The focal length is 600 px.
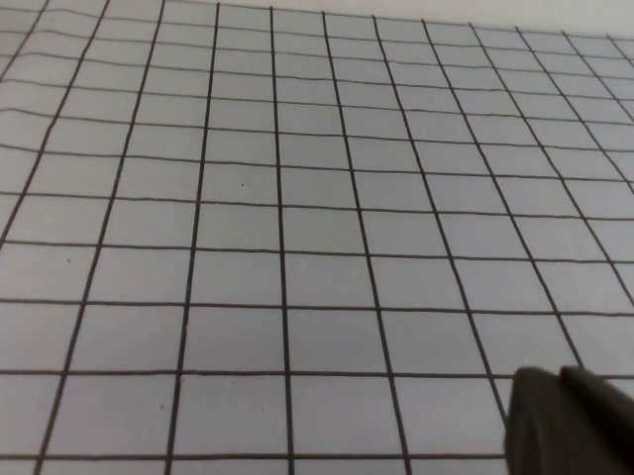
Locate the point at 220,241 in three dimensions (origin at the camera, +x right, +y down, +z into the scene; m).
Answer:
(-0.058, -0.005, 0.366)

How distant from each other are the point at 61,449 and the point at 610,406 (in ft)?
0.770

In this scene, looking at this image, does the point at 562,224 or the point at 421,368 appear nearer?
the point at 421,368

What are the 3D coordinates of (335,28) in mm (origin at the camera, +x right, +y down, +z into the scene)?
(20, -219, 594)

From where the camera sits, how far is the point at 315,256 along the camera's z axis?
367 mm

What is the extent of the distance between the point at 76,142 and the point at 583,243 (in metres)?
0.355

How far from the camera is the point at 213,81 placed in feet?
1.626

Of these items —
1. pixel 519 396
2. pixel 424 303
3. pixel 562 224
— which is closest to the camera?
pixel 519 396

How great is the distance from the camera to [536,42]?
25.23 inches

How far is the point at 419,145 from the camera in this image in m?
0.472

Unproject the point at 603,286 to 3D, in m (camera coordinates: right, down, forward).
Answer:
(0.184, 0.023, 0.387)

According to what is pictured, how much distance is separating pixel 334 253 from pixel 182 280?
93 mm

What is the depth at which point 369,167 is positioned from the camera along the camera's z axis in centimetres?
44.4

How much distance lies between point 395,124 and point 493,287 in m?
0.181

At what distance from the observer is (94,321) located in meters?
0.310

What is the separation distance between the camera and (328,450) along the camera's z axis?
27.8cm

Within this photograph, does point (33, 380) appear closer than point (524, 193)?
Yes

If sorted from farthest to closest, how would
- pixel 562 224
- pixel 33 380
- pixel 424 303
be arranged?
pixel 562 224, pixel 424 303, pixel 33 380

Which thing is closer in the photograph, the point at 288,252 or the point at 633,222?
the point at 288,252

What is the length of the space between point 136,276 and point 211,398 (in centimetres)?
8.9

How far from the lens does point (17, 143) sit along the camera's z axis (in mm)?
408

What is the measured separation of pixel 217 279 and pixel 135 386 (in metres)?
0.079

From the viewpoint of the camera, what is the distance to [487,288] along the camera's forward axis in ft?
1.211
